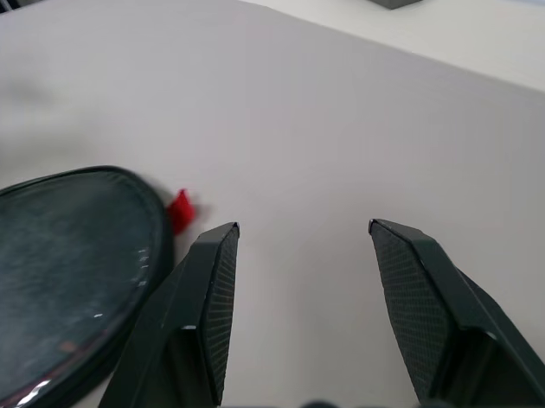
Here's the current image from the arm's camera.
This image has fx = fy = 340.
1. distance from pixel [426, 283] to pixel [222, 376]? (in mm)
Close to 46 millimetres.
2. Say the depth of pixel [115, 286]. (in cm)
Roughly 19.7 centimetres from the viewpoint.
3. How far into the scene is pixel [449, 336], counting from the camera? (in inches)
I'd estimate 2.4 inches.
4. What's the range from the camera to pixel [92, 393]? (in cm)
Roughly 16.8 centimetres from the viewpoint.
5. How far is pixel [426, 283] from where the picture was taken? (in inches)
Close to 2.7 inches.
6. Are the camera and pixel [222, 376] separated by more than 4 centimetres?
yes
